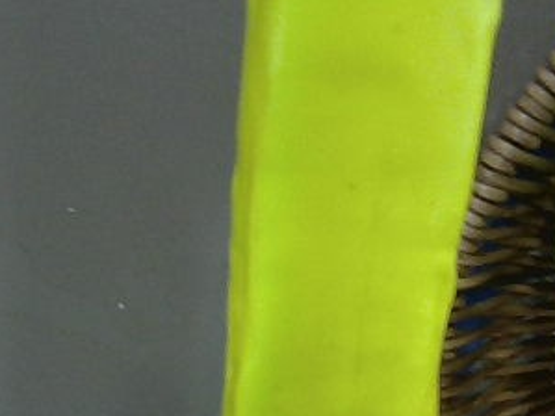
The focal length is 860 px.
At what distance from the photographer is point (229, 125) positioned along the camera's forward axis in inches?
10.19

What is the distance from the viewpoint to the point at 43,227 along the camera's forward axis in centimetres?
27.3

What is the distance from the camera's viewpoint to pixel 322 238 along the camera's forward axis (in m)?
0.12

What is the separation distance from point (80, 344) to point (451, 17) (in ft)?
0.65

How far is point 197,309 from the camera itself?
10.80 inches

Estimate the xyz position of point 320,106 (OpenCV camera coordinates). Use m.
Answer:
(0.006, -0.014, 0.121)

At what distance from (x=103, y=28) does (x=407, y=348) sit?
16.5 cm

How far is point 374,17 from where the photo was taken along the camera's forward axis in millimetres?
120

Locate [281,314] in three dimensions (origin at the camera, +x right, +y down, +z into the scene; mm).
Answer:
(1, 16, 125)

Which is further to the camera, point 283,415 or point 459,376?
point 459,376

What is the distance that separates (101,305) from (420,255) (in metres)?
0.17

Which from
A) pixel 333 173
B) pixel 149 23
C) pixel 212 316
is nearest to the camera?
pixel 333 173

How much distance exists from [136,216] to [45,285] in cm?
4.0

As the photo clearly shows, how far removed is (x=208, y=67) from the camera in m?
0.26

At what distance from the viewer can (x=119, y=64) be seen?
25.7 cm

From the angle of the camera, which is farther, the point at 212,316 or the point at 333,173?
the point at 212,316

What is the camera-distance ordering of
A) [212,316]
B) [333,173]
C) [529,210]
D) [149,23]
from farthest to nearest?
1. [212,316]
2. [149,23]
3. [529,210]
4. [333,173]

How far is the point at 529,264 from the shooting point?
23.4 centimetres

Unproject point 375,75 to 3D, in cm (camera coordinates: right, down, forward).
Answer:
(1.4, -1.8, 12.1)

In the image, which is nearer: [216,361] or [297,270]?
[297,270]

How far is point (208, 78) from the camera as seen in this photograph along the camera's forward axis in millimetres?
256

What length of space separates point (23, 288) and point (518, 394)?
15.9 cm

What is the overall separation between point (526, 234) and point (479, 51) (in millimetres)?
117
